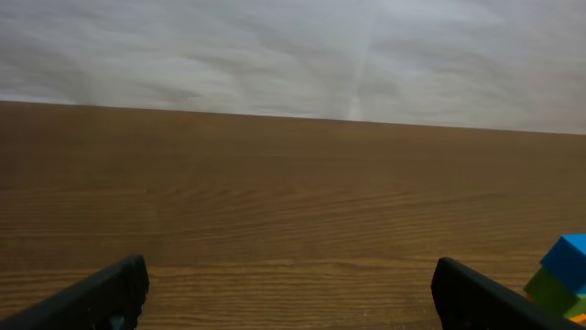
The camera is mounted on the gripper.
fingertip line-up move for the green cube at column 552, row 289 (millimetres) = right: 192 / down: 102
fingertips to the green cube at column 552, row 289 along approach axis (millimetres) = 88
